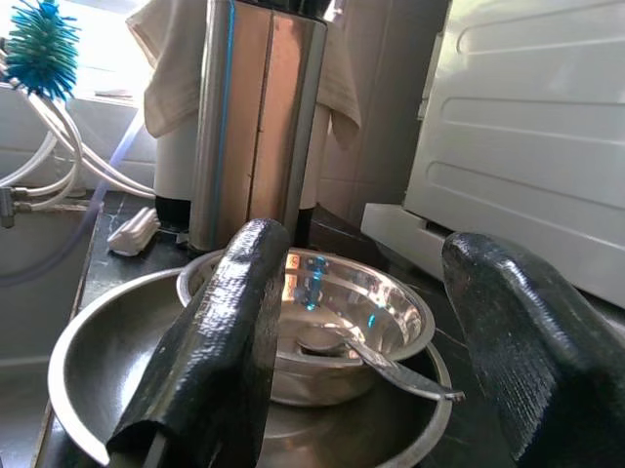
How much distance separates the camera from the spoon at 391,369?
about 20.0 centimeters

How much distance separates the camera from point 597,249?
about 35.0 centimeters

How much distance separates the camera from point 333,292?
about 28.0 centimeters

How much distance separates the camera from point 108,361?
about 19.9 centimeters

